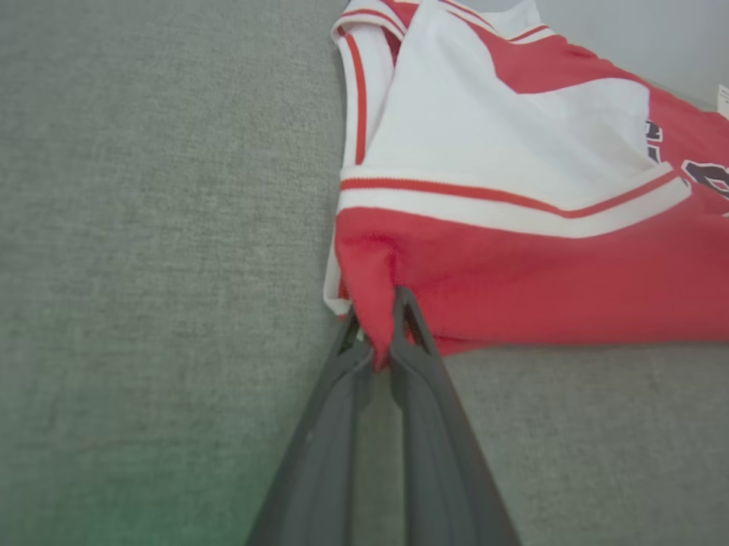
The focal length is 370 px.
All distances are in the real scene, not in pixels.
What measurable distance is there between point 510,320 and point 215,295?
0.292 ft

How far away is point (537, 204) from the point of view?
0.13 m

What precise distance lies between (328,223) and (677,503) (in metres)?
0.14

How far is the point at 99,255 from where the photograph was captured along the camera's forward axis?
0.318 feet

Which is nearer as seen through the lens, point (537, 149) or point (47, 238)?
point (47, 238)

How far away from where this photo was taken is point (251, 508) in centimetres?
7.8

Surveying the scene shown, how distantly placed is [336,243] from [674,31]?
69.5cm

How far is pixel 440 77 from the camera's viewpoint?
162 mm

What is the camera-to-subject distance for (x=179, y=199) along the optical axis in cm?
11.2

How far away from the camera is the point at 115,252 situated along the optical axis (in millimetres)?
98

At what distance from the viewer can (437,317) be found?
10.9cm

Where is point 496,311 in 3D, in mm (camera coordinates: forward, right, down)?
(116, 42, 12)

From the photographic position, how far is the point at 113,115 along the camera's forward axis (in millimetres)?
123

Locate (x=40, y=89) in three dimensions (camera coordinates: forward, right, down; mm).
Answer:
(122, -109, -62)

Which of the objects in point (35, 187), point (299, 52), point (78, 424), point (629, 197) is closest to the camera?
point (78, 424)

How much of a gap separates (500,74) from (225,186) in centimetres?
14.8

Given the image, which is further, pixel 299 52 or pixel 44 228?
pixel 299 52

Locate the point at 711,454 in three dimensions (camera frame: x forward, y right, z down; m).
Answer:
(0.117, 0.123, 0.064)

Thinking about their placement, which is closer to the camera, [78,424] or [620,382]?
[78,424]

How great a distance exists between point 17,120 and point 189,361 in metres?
0.10

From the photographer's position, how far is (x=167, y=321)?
0.09 meters

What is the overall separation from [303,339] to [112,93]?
112 mm

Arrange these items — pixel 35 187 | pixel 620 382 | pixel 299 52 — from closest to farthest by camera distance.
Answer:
pixel 35 187, pixel 620 382, pixel 299 52
